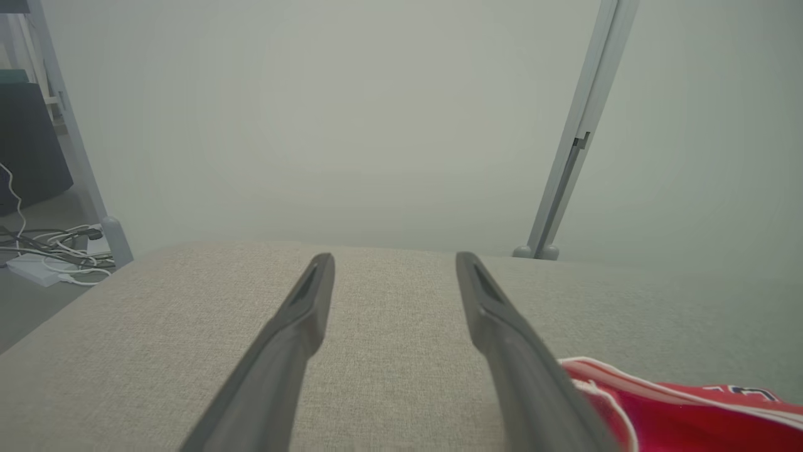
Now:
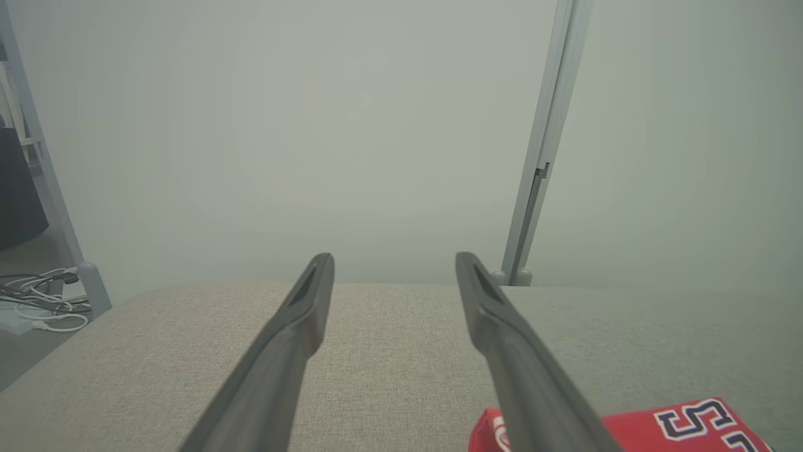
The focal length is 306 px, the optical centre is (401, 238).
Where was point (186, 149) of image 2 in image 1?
[208, 103]
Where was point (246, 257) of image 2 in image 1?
[267, 218]
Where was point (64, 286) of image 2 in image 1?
[88, 242]
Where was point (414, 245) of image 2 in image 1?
[438, 214]
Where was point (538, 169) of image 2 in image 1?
[577, 139]
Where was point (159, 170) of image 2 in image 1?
[180, 124]
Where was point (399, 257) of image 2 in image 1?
[422, 226]
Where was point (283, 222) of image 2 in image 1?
[305, 184]
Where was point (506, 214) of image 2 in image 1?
[537, 186]
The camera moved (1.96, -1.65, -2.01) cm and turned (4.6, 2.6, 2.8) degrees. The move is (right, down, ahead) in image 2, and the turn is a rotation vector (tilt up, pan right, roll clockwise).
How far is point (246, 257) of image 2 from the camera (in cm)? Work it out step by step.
In image 1: (267, 218)
Lens distortion: small
With the camera's turn undone = (267, 218) rotated by (-4.6, -2.6, -2.8) degrees = (250, 249)
Shift in y = 249 - 257 = -8 px, too small to triangulate
Estimated depth ≈ 68.4 cm
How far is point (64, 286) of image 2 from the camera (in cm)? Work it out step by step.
In image 1: (88, 242)
Lens distortion: too large to triangulate
Estimated depth ≈ 91.2 cm
